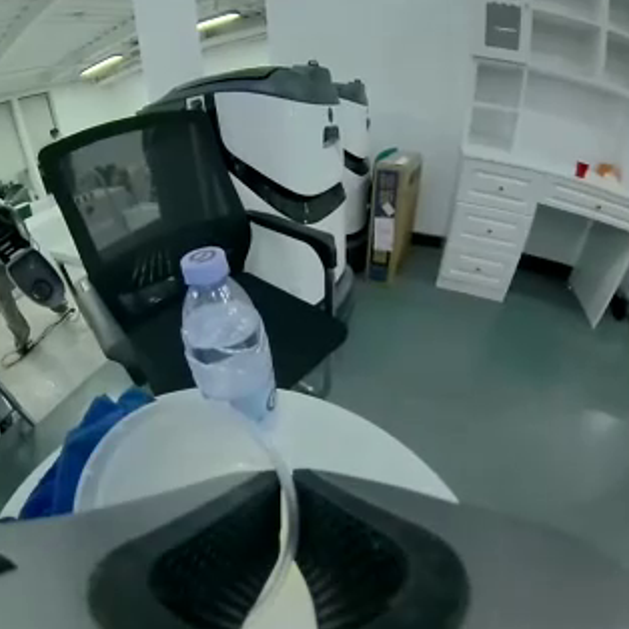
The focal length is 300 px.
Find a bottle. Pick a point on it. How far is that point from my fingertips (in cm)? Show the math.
Where the fingertips would meet: pixel (268, 462), depth ≈ 10.7 cm
Bottle: pixel (223, 333), depth ≈ 21.1 cm
Ahead = object depth - fingertip depth = 21.1 - 10.7 = 10.4 cm
Right of the fingertips ≈ -3.9 cm
Down from the fingertips ≈ -4.4 cm
Straight-line distance = √(ahead² + right² + down²) = √(10.4² + (-3.9)² + (-4.4)²) = 11.9 cm
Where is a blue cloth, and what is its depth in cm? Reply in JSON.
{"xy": [55, 493], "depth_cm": 21.0}
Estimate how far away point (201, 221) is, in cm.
80.7
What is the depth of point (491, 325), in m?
1.36
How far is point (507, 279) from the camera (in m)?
1.39
